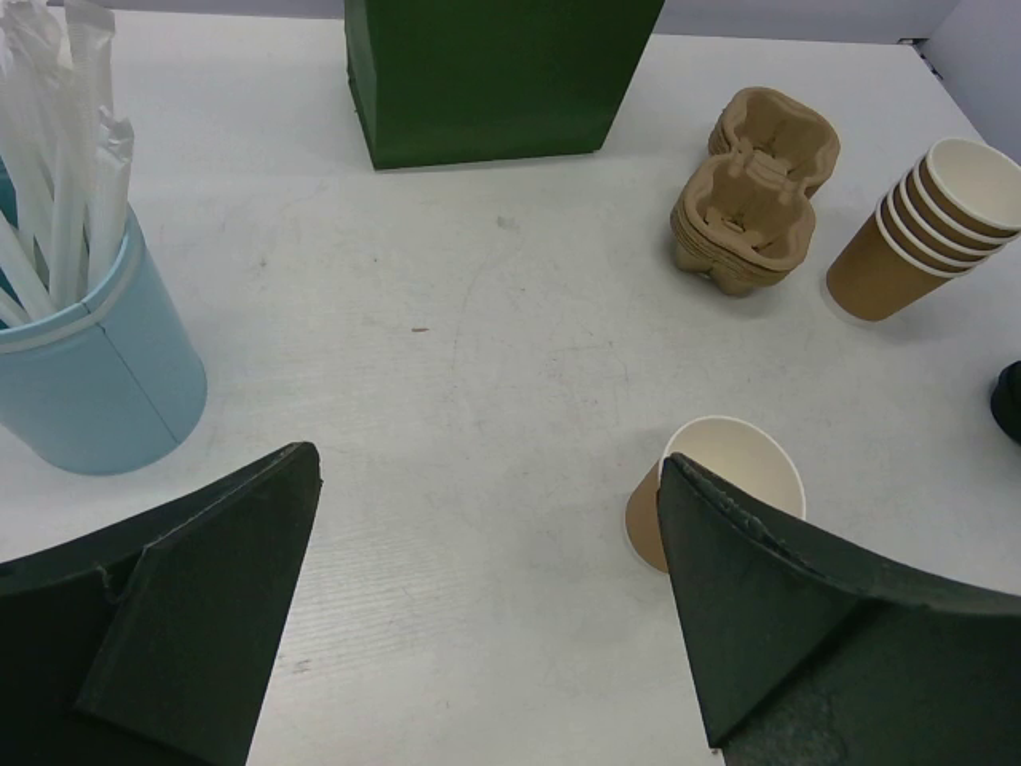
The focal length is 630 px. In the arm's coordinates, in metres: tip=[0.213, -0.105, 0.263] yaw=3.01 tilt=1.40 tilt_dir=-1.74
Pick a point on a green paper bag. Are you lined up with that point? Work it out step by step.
Green paper bag: at (495, 80)
Where the gripper would land if lowered straight down: (409, 623)
Gap right in the picture ≈ 0.022 m
Gap up in the picture ≈ 0.373 m
Picture right, in the arm's axes = (cos(yaw), sin(yaw)) = (cos(3.01), sin(3.01)) = (-0.991, 0.131)
Picture up, in the arm's axes = (-sin(yaw), cos(yaw)) = (-0.131, -0.991)
Move = gap right · picture right + gap up · picture up = 0.022 · (-0.991, 0.131) + 0.373 · (-0.131, -0.991) = (-0.071, -0.367) m
Goal = tip + move = (0.213, -0.105) + (-0.071, -0.367) = (0.142, -0.472) m
Length of the move = √((-0.071)² + (-0.367)²) = 0.374 m
Lined up (within 0.02 m)? 0.374 ≥ 0.02, so no
